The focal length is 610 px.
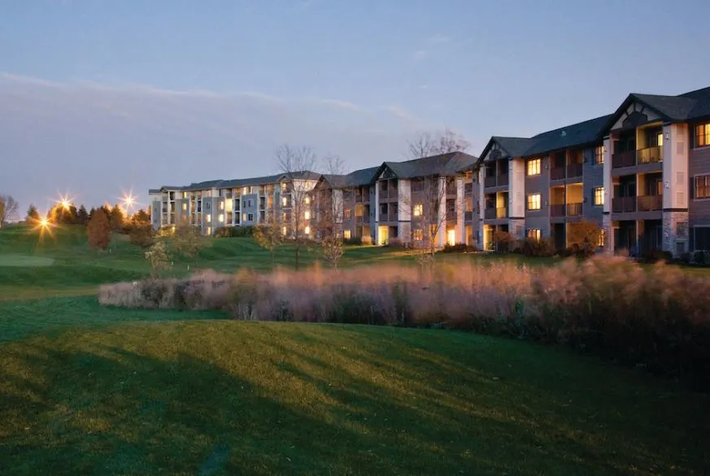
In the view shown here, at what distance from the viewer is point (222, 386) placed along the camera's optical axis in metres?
8.34

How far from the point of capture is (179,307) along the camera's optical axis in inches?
733

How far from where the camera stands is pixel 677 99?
34688mm

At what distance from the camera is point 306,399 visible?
26.5 feet

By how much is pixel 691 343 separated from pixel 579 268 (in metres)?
4.30

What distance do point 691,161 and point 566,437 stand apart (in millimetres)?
30831

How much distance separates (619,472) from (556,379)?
299 centimetres

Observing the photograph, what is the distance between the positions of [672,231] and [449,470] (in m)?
31.5

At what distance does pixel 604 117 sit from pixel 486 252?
12.5m

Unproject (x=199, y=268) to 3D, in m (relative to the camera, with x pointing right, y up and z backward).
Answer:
(-10.32, -2.00, -40.38)

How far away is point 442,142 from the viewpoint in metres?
35.7

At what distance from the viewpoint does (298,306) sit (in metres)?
15.1

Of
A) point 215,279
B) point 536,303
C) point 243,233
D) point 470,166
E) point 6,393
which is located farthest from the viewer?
point 243,233

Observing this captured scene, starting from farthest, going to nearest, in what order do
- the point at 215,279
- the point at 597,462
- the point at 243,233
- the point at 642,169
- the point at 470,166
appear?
the point at 243,233, the point at 470,166, the point at 642,169, the point at 215,279, the point at 597,462

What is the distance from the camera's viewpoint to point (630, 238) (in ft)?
124

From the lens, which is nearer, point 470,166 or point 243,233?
point 470,166

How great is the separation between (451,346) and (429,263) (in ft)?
60.3

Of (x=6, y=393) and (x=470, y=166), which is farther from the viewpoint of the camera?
(x=470, y=166)

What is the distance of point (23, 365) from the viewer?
28.5ft

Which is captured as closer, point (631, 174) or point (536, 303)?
point (536, 303)

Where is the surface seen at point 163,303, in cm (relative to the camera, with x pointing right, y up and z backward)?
(-596, -203, -1894)

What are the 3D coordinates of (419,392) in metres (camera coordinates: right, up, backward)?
(0.90, -2.16, -8.51)

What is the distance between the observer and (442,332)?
40.1 feet
